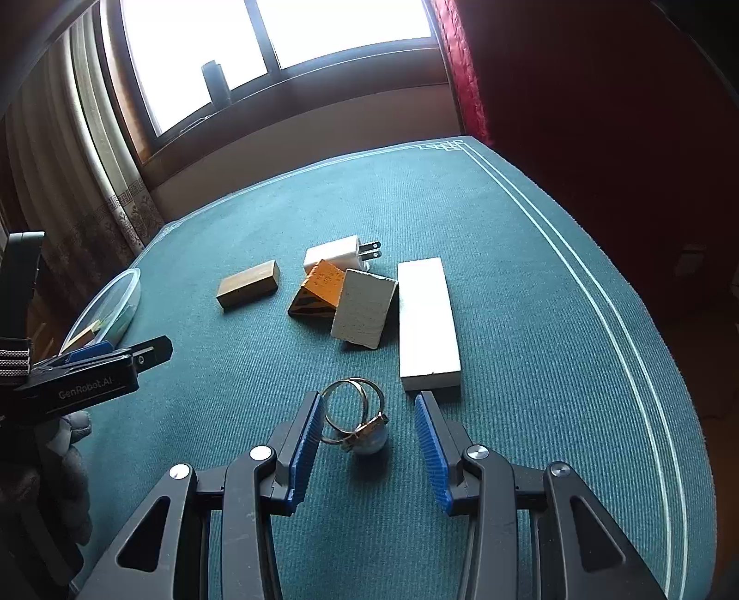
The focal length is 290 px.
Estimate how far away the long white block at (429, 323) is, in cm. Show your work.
Actual size ~ 3.0 cm
Edge pixels: (399, 326), (454, 322)
Size in the image = sqrt((454 - 399)**2 + (326 - 322)**2) = 55 px
Distance = focal length * actual size / size in the image = 290 * 3.0 / 55 = 15.8 cm
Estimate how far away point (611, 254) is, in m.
0.46
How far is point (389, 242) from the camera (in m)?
0.24
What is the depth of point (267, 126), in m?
0.61
